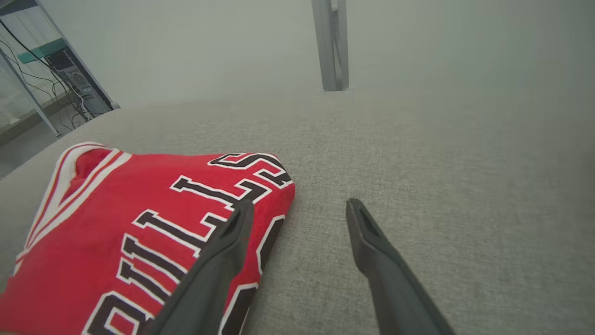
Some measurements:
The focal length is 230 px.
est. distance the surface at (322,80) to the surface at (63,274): 630 mm
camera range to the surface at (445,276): 128 mm
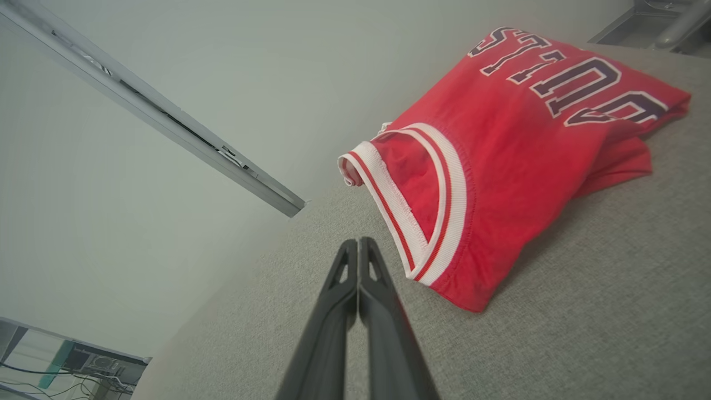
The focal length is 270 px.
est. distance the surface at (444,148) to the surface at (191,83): 639 mm
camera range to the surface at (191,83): 598 mm
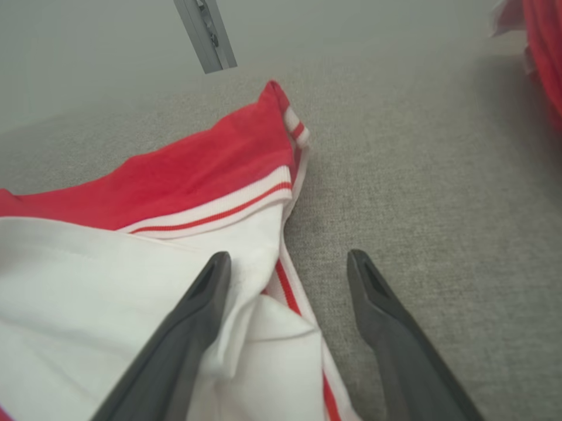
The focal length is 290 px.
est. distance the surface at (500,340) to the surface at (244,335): 83 mm
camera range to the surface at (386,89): 200 mm
